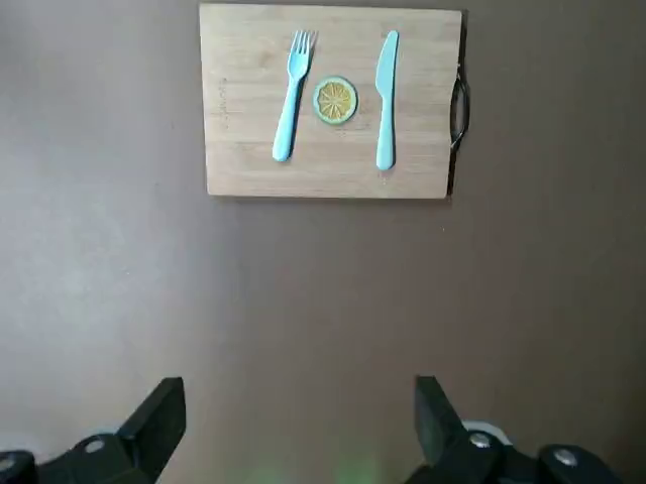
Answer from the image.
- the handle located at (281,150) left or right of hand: left
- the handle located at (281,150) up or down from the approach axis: up
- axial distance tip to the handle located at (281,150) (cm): 39.3
